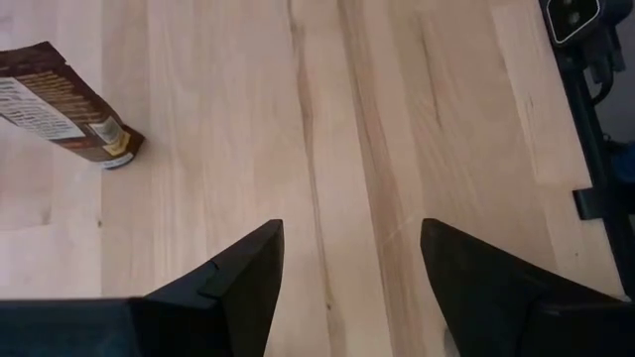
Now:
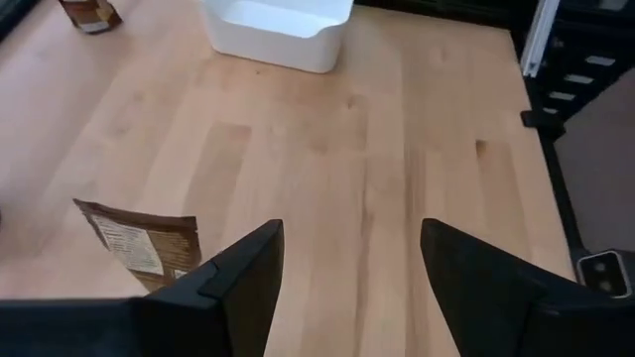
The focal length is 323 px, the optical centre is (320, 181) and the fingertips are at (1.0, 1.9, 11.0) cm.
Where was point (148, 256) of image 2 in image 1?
[54, 117]
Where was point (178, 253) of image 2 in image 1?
[73, 100]
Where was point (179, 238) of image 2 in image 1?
[55, 78]
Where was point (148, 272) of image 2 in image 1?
[70, 137]
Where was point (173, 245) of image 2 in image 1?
[58, 90]
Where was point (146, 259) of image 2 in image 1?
[55, 122]
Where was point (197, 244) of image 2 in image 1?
[84, 82]
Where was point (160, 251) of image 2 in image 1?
[56, 105]
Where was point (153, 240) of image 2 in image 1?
[34, 91]
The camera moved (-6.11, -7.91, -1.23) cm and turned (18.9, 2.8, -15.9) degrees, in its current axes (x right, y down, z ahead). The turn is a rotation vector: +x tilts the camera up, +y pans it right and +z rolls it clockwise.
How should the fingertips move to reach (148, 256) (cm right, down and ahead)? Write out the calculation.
In image 1: (54, 117)
Lens distortion: small
Corrected for the turn = (54, 117) rotated by (-18.9, -2.8, 15.9) degrees = (53, 151)
Parallax in y = 151 - 256 = -105 px
Pixels from centre = 151 - 181 = -30 px
Depth = (focal length * move down - pixels from centre * move ahead) / parallax = (323 * (-7.91) - (-30) * (-1.23)) / (-105) = (-2554.93 - 36.9) / (-105) = -2591.83 / (-105) = 24.7 cm
Right of the camera: about -13.3 cm
Down from the camera: about 5.8 cm
Offset = (right, down, depth) - fingertips = (-13.3, 5.8, 24.7) - (1.0, 1.9, 11.0) = (-14.3, 3.9, 13.7) cm
Would closing now pinch that exact spot? no
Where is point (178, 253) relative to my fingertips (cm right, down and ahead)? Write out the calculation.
In image 1: (73, 100)
Lens distortion: small
Corrected for the turn = (73, 100) rotated by (-18.9, -2.8, 15.9) degrees = (80, 141)
Parallax in y = 141 - 253 = -112 px
Pixels from centre = 141 - 181 = -40 px
Depth = (focal length * move down - pixels from centre * move ahead) / parallax = (323 * (-7.91) - (-40) * (-1.23)) / (-112) = (-2554.93 - 49.2) / (-112) = -2604.13 / (-112) = 23.3 cm
Right of the camera = (x - centre x) * depth / focal length = (178 - 320) * 23.3 / 323 = -10.2 cm
Down from the camera = (y - centre y) * depth / focal length = (253 - 181) * 23.3 / 323 = 5.2 cm
Offset = (right, down, depth) - fingertips = (-10.2, 5.2, 23.3) - (1.0, 1.9, 11.0) = (-11.2, 3.3, 12.3) cm
Would closing now pinch that exact spot? no
